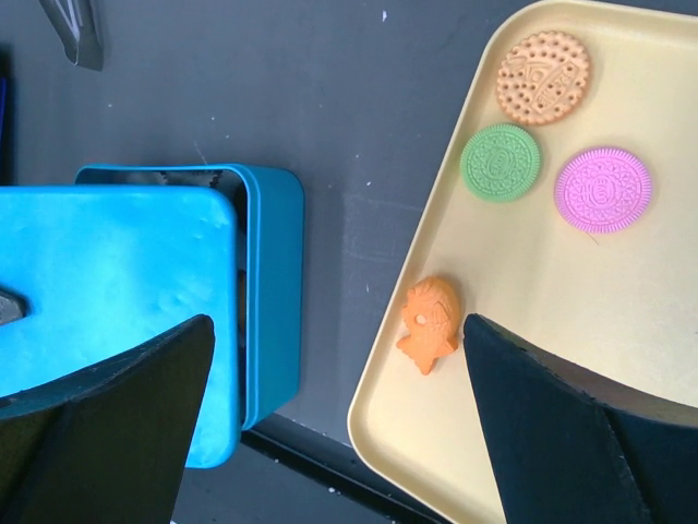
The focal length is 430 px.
Q: Range to pixel (456, 392)?
A: 27.6 cm.
Q: For this image, determine the depth of pixel (341, 342).
A: Somewhere near 31.3 cm.
Q: pixel (332, 320) further from lens than pixel (214, 236)
A: Yes
Q: Can you see whether pixel (245, 396) or pixel (625, 151) is farther from the camera?
A: Pixel (245, 396) is the farther one.
Q: What's the spatial distance between pixel (578, 431) and pixel (332, 320)?
A: Approximately 24.4 cm.
